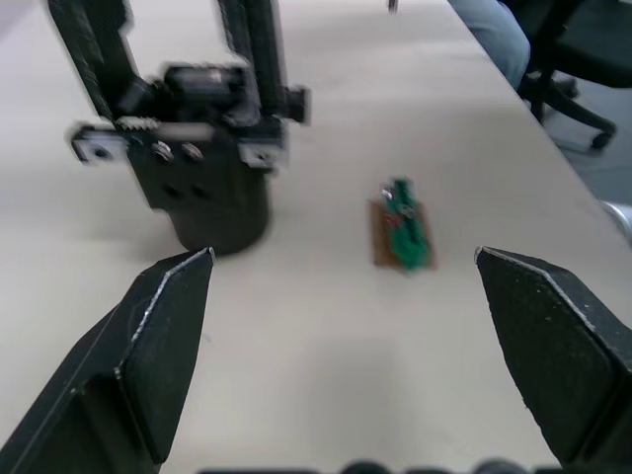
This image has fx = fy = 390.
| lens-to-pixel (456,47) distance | 322 millimeters |
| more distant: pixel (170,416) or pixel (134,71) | pixel (134,71) |
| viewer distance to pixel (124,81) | 142 millimeters |
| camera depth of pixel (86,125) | 145 millimeters |
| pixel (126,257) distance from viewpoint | 176 millimeters |
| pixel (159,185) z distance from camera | 145 millimeters |
